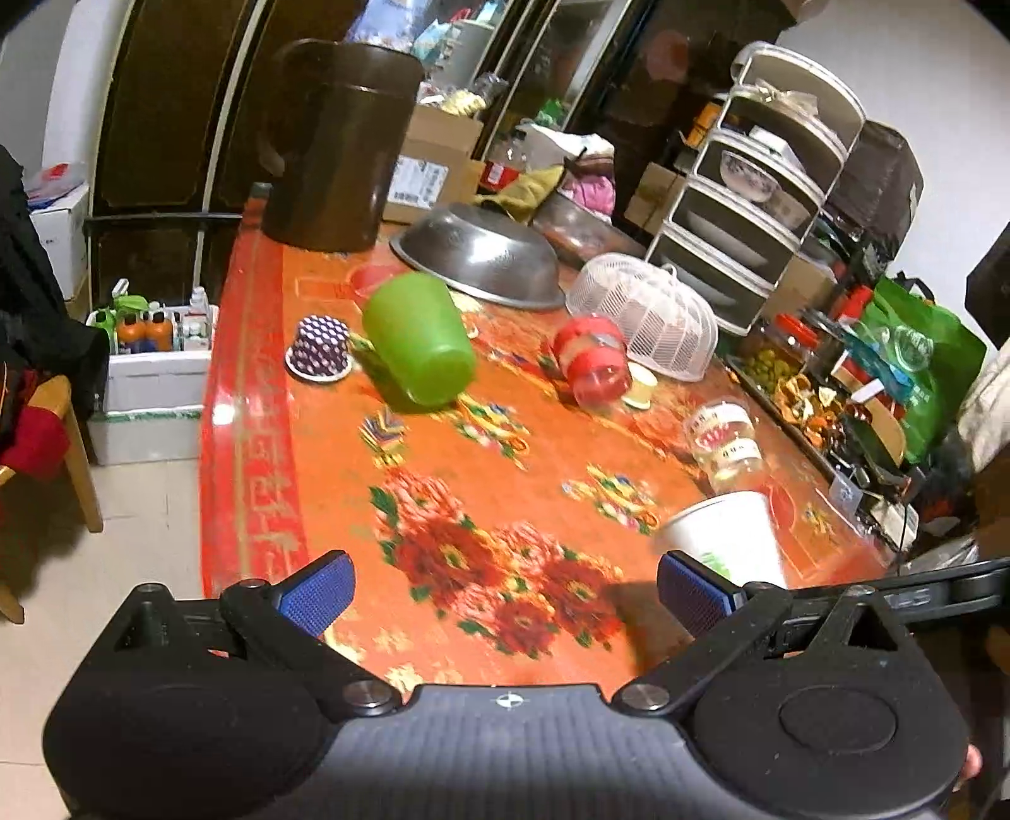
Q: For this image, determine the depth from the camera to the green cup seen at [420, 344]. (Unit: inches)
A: 11.8
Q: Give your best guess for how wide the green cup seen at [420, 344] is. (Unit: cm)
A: 6.5
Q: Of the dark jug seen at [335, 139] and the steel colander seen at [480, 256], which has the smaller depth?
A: dark jug
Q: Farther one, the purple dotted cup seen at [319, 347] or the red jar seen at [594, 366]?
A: red jar
